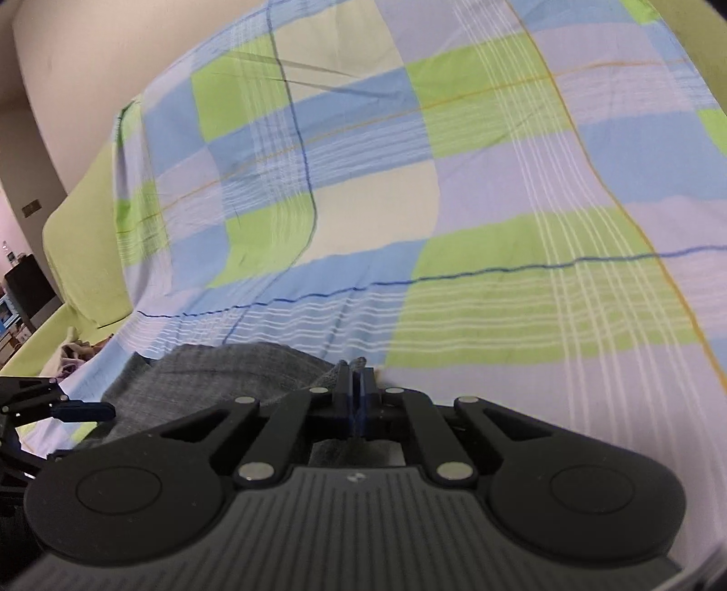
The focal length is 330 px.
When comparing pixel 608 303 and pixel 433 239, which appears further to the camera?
pixel 433 239

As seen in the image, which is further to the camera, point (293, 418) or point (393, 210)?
point (393, 210)

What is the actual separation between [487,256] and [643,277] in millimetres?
110

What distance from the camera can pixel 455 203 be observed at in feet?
1.102

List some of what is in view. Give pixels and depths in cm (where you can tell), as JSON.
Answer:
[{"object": "beige wall", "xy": [91, 68]}, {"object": "bedspread", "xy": [454, 204], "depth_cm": 33.6}]

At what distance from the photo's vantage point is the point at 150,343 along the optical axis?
37.6cm

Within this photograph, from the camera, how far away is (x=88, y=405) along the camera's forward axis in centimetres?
20.5

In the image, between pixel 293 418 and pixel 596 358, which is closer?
pixel 293 418

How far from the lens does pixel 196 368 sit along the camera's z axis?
0.212 meters

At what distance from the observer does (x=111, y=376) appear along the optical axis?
1.127ft

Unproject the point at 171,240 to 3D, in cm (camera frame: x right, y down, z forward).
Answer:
(-35.9, -10.0, 59.6)

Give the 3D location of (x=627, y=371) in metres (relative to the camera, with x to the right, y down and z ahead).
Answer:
(0.113, 0.033, 0.107)

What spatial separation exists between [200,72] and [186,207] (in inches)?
10.14

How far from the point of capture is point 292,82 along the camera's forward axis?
1.431 feet

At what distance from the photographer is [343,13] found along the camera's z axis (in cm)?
37.9

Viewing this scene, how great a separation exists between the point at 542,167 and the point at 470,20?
0.229 m

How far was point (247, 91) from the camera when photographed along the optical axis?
459 mm

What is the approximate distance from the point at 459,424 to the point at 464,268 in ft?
0.516
